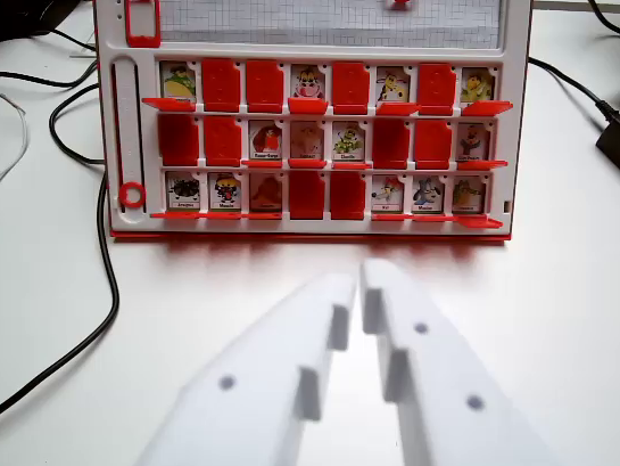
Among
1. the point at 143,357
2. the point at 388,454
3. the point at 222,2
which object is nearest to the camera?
the point at 388,454

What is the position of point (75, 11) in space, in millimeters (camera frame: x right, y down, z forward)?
(-303, -287, 515)

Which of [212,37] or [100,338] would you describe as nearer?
[100,338]

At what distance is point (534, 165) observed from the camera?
0.368 m

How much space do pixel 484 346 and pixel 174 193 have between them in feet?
0.804

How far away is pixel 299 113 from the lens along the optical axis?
271mm

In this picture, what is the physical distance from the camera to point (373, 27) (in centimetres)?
28.0

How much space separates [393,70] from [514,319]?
0.646 ft

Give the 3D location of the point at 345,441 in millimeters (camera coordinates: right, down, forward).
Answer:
(20, 119, 226)

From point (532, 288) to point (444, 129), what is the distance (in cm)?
13.5

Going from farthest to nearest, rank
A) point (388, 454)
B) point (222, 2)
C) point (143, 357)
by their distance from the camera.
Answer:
point (222, 2) → point (143, 357) → point (388, 454)

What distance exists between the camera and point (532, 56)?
485mm

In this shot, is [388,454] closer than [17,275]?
Yes

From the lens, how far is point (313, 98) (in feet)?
0.946

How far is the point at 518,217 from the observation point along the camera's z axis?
0.330 metres

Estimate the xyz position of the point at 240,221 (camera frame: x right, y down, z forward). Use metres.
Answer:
(-0.053, -0.009, 0.300)

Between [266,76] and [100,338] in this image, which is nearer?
[100,338]

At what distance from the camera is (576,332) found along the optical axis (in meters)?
0.267

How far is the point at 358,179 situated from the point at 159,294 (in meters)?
0.166

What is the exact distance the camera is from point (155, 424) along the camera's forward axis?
228mm

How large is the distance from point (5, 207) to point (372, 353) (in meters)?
0.309

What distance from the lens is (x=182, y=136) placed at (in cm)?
28.8

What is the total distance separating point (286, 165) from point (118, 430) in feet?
0.644
